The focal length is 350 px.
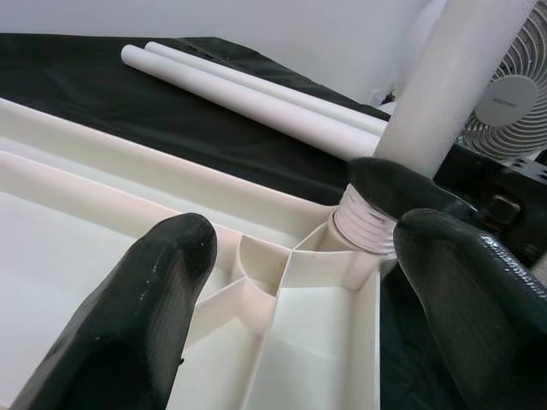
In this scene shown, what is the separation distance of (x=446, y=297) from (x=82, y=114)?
0.320 meters

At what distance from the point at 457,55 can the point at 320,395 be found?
0.155 m

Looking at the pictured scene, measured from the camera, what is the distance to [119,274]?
0.065 meters

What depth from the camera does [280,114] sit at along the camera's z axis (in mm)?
330

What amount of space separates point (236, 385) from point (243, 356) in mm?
14

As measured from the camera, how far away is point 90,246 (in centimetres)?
18.8

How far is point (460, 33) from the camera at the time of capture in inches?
5.40

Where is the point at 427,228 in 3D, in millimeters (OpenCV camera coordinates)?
(37, 6, 84)

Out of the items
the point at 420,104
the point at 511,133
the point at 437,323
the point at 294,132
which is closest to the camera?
the point at 437,323

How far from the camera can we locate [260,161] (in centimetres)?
31.2

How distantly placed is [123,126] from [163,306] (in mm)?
281

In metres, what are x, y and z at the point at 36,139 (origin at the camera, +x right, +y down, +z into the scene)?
(-0.171, -0.046, 0.244)

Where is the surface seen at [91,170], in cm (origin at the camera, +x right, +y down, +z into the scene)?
(-13.0, -2.4, 24.1)

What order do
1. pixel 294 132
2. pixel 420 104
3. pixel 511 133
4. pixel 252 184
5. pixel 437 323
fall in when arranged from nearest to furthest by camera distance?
pixel 437 323 → pixel 420 104 → pixel 252 184 → pixel 294 132 → pixel 511 133

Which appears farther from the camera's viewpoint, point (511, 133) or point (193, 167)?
point (511, 133)

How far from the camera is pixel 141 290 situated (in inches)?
2.41

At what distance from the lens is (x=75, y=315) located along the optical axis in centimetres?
6.1

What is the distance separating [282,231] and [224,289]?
0.077 meters

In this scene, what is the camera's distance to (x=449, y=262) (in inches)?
2.95

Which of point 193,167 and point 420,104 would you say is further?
point 193,167

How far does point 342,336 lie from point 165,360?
13.3 centimetres

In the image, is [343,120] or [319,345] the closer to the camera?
[319,345]

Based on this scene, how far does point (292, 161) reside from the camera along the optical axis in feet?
1.057
